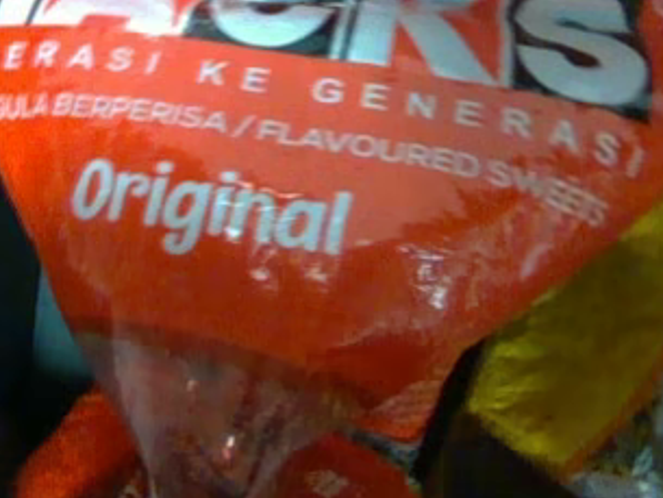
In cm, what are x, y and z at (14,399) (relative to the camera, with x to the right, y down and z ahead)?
(-6.8, 3.2, 14.5)

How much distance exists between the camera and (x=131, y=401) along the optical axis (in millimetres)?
79

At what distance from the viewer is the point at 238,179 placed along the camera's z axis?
7.8 cm

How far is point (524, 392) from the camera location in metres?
0.117

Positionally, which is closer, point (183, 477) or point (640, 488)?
point (183, 477)

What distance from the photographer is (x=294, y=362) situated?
7.8 centimetres

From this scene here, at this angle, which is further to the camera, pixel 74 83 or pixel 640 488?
pixel 640 488

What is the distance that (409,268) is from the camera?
0.259 feet

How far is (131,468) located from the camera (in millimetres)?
88

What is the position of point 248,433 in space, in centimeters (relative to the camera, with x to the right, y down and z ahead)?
(-0.9, 2.1, 7.9)

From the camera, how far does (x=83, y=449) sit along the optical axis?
0.090 metres

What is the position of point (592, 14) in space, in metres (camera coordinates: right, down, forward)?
(0.029, -0.027, 0.084)

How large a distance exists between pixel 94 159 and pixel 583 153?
0.180 feet

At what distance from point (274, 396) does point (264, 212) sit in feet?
0.067

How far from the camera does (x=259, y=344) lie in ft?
0.256

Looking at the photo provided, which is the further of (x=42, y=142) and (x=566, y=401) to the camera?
(x=566, y=401)

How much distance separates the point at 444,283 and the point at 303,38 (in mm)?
32

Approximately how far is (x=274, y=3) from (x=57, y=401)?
107 millimetres

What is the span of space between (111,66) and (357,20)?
0.096 feet

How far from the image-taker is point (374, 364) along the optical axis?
0.081 meters

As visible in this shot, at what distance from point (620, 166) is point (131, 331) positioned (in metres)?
0.057
